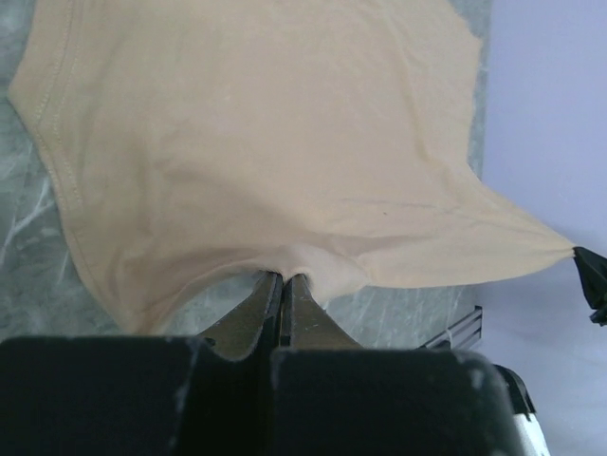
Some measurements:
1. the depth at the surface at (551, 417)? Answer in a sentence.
From the viewpoint of this photo, the surface at (551, 417) is 71.5 cm away.
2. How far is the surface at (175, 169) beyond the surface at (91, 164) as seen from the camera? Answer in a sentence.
Taking the surface at (91, 164) as the reference, the surface at (175, 169) is farther away by 3.8 cm.
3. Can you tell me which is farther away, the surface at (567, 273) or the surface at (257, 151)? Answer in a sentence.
Between the surface at (567, 273) and the surface at (257, 151), the object deeper in the scene is the surface at (567, 273).
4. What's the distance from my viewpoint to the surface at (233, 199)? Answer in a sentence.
Relative to the camera, the surface at (233, 199) sits at a depth of 29.4 cm.
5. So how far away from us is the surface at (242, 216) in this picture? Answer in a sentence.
From the lens, the surface at (242, 216) is about 29.9 cm away.
